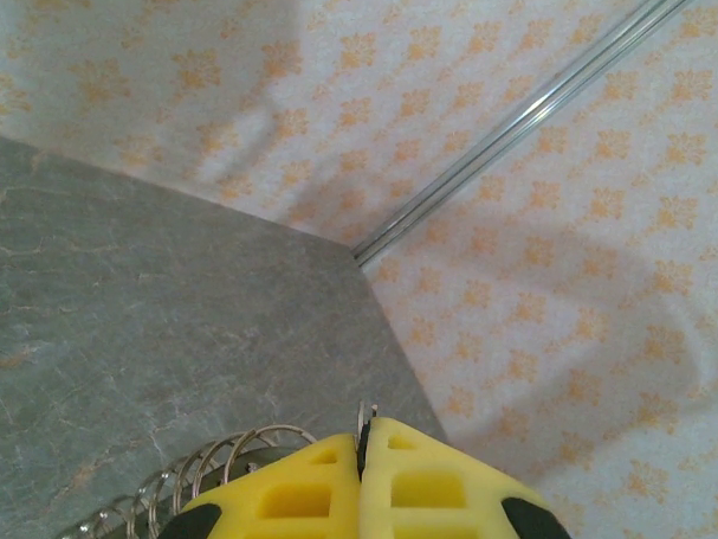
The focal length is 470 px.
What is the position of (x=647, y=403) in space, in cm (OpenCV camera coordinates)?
(40.3, 18.7, 64.4)

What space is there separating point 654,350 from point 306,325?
490 mm

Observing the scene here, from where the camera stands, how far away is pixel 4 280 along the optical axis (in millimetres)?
369

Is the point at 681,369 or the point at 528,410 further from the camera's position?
the point at 528,410

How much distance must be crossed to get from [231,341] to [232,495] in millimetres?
472

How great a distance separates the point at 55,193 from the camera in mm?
460

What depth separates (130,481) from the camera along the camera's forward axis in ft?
1.136

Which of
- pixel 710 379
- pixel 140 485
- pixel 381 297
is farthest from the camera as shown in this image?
pixel 381 297

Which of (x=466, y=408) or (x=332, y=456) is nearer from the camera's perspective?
(x=332, y=456)

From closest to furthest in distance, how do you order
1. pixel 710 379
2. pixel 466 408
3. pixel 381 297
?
pixel 710 379 → pixel 466 408 → pixel 381 297

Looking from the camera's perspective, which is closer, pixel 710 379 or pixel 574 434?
pixel 710 379

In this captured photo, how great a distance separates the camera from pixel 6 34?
397 mm

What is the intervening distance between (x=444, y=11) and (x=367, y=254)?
0.468 m

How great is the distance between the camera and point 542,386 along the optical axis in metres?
0.726

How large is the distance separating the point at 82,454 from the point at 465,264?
65.1 cm

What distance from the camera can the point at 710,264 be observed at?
2.063 feet

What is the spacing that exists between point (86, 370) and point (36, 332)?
0.048m

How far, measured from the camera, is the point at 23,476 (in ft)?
0.979

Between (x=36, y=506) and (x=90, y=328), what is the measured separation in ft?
0.484

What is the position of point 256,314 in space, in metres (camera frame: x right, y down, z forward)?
(-0.129, 0.056, 0.580)

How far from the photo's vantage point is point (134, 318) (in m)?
0.440

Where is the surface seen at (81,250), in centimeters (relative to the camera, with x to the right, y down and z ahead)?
(-26.6, -1.8, 44.1)

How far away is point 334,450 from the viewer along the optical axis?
8.0 cm
